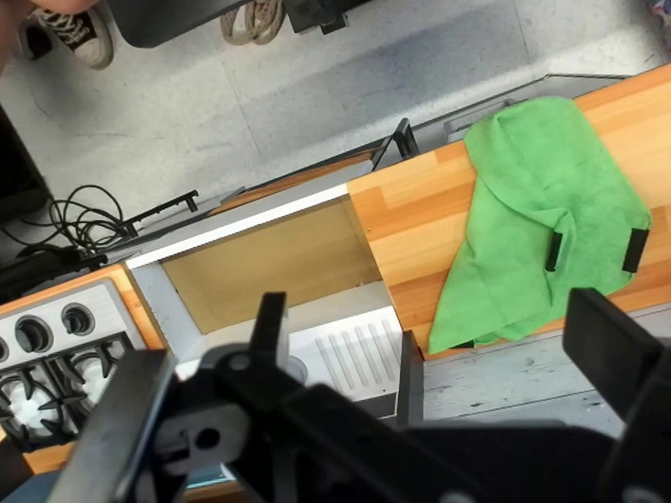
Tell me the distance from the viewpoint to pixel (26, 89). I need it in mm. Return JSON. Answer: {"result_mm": 1314}
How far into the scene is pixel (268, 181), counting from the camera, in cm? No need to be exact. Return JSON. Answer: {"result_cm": 123}
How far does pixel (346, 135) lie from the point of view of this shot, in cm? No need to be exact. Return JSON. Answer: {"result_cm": 119}
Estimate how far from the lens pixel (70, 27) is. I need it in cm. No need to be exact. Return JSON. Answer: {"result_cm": 119}
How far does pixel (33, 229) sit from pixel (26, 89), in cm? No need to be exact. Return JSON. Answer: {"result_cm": 38}
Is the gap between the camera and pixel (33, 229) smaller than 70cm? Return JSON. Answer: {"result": false}
